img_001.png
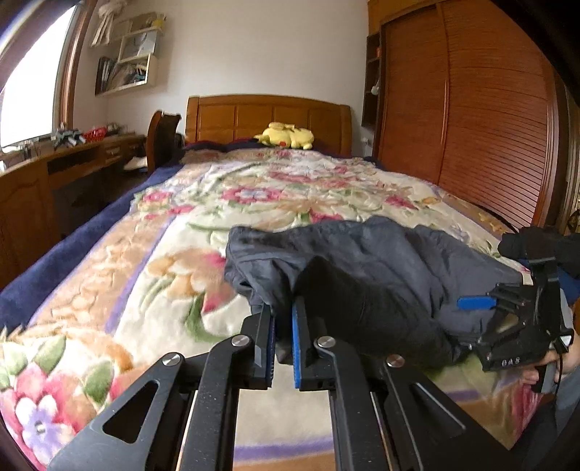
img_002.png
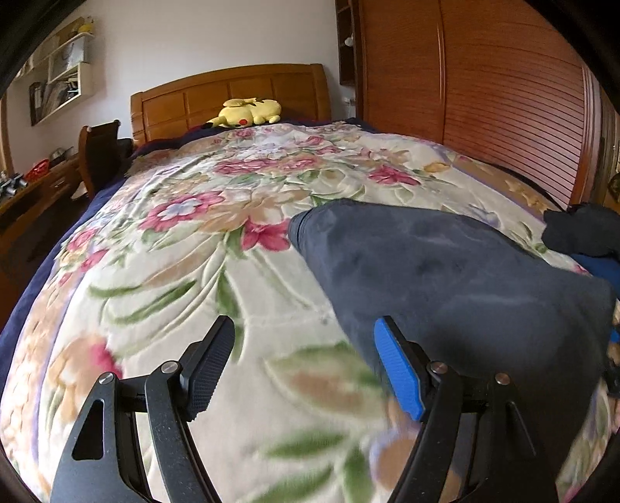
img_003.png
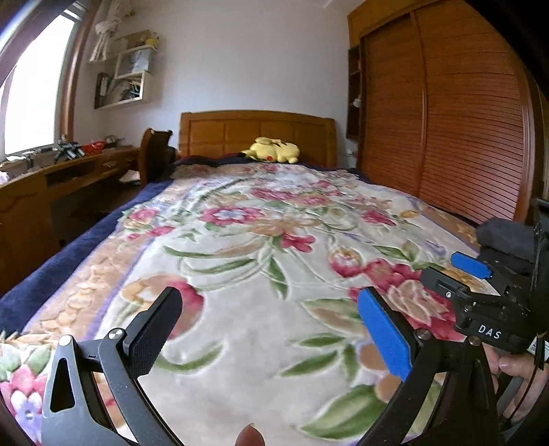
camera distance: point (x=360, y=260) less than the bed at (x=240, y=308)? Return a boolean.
false
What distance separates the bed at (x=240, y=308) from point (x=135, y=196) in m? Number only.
1.06
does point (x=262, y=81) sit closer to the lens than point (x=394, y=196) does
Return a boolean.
false
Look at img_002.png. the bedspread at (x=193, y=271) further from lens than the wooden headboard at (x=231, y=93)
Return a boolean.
false
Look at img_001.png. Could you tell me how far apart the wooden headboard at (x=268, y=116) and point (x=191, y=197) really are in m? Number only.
1.34
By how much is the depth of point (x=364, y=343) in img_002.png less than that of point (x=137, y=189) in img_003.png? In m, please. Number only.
0.95
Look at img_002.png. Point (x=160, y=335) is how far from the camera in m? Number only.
0.22
